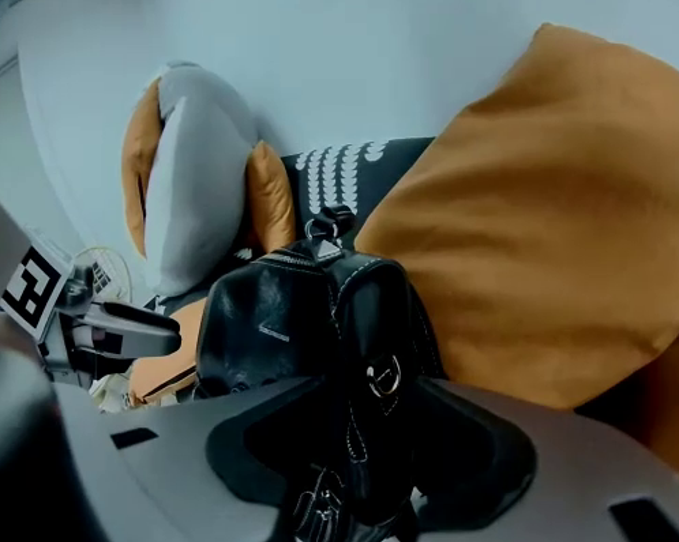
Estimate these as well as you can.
For this image, determine the depth of the surface at [247, 278].
(A) 18 centimeters (B) 10 centimeters
Answer: A
What depth does the camera see the surface at [445, 93] at?
(A) 57 centimeters (B) 6 centimeters (C) 13 centimeters (D) 27 centimeters
Answer: D
The surface at [420, 248] — depth?
(A) 13 centimeters (B) 8 centimeters (C) 21 centimeters
Answer: C
Is the surface at [227, 255] more remote from the camera than the surface at [439, 330]?
(A) No (B) Yes
Answer: B
Camera distance of the surface at [252, 164]?
(A) 78 centimeters (B) 51 centimeters
Answer: B
